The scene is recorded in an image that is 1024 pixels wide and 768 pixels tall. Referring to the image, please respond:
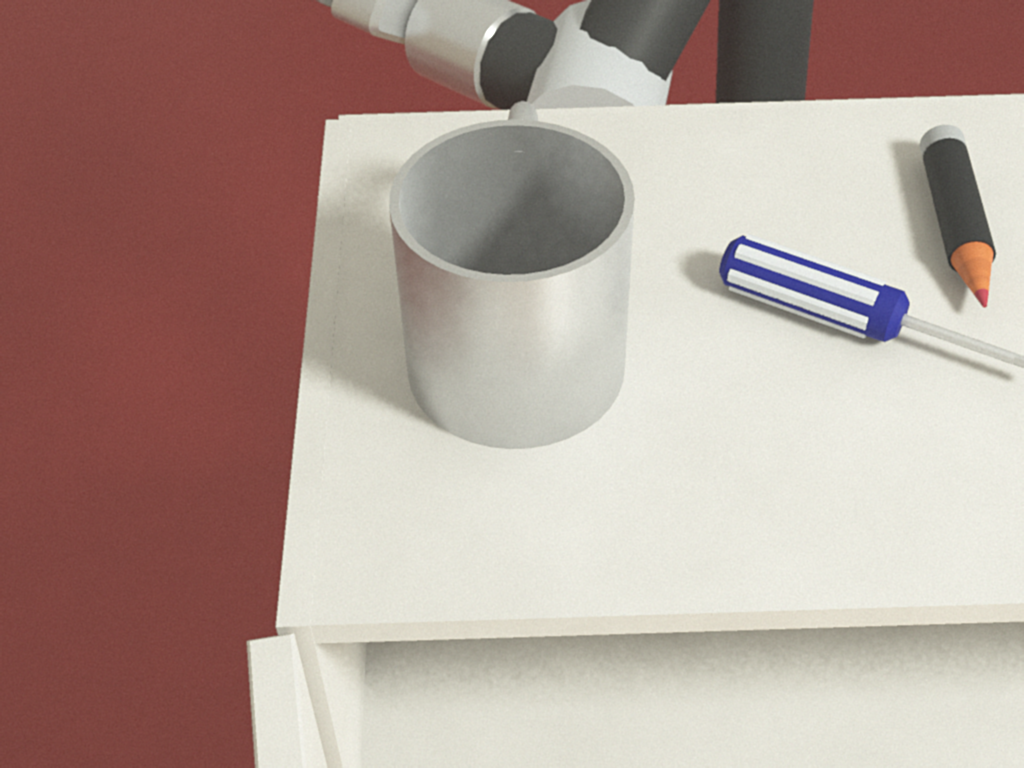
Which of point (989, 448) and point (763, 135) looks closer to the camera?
point (989, 448)

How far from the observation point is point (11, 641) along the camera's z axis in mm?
2101

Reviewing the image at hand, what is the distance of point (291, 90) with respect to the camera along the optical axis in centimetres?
296.5

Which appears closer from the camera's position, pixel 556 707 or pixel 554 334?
pixel 554 334

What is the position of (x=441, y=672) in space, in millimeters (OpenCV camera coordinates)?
(-28, 116, 578)

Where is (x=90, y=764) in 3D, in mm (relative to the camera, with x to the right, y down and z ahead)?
(-576, 520, 1969)

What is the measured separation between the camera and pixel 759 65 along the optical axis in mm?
959

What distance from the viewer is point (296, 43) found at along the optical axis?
307.4 cm

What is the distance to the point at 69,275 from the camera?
8.569 ft

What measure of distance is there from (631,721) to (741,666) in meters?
0.051

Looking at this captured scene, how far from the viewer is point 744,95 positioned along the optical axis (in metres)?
0.980

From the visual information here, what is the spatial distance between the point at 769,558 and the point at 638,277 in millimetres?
129

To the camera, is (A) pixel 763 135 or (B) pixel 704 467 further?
(A) pixel 763 135

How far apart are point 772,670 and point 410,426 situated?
19.5 cm

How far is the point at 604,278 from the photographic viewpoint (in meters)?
0.433

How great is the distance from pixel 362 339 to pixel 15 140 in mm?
2587

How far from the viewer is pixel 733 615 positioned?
433 millimetres
